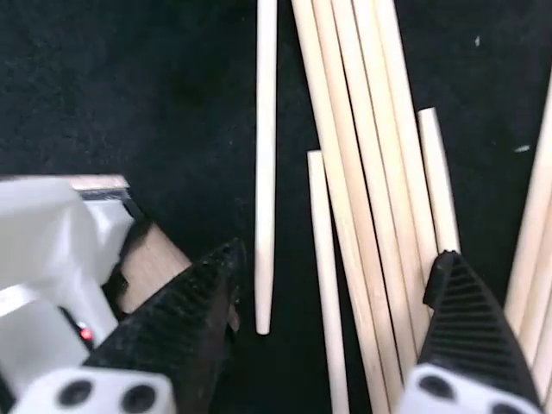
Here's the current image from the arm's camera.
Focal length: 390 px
**Can you tell how far the point at (530,91) is from the camera (millimetres)?**
roughly 118 millimetres

**What's the camera depth reading for the point at (448,400) (millimetres)?**
roughly 74 millimetres

**How far does the camera sit from the point at (492,326) (millimetres)?**
roughly 94 millimetres

